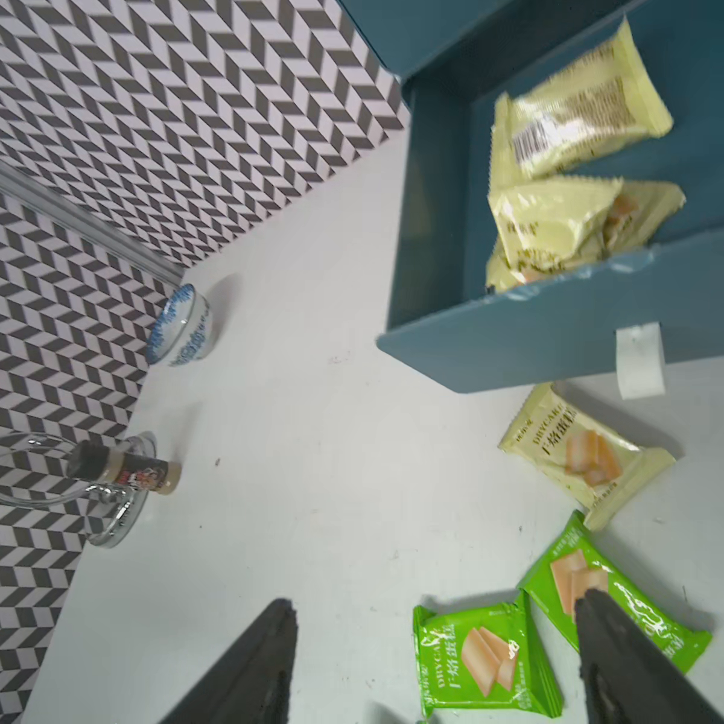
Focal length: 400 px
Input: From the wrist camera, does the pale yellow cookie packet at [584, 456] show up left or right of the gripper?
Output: Right, no doubt.
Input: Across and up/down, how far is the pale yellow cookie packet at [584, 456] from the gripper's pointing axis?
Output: You'd move 9.6 cm to the right and 5.0 cm down.
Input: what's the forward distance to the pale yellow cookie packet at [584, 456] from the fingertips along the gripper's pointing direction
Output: Estimated 12.3 cm.
